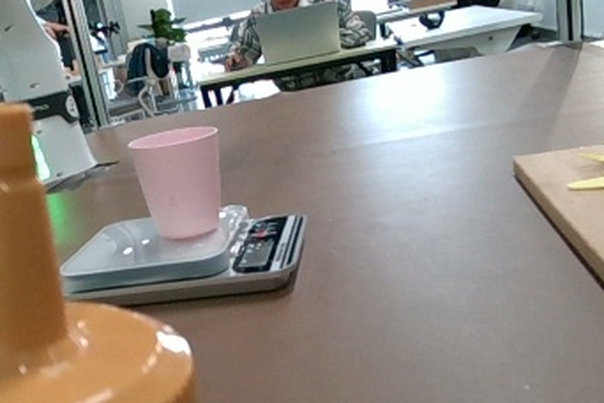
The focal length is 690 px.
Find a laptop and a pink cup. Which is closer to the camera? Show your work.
Laptop: pixel (306, 30), depth: about 270.8 cm
Pink cup: pixel (175, 161), depth: about 54.7 cm
Comparison: 54.7 < 270.8
Answer: pink cup
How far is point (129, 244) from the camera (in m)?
0.594
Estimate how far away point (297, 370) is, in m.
0.406
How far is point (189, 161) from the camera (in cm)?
54.9
